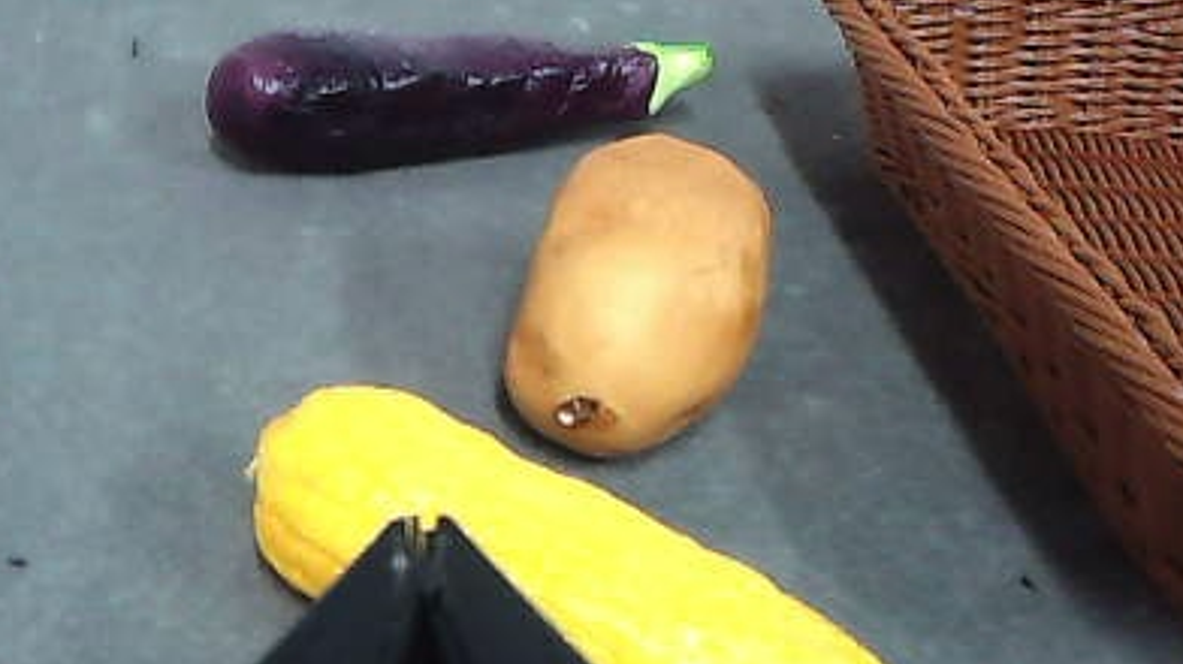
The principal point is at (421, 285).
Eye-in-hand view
Relative to the camera, what is the 3D location of the stubby yellow corn cob? Give three values in millimetres along the axes x right, y up, z backward. Answer: (53, -62, -228)
Estimate where the orange-brown potato is relative to the camera in 3D, returning x, y, z in millimetres with axes x right, y up, z backward. Answer: (46, -9, -293)
Estimate the offset from the camera to the purple eggplant in millimetres, expressed along x right, y up, z backward. Answer: (-37, 54, -395)
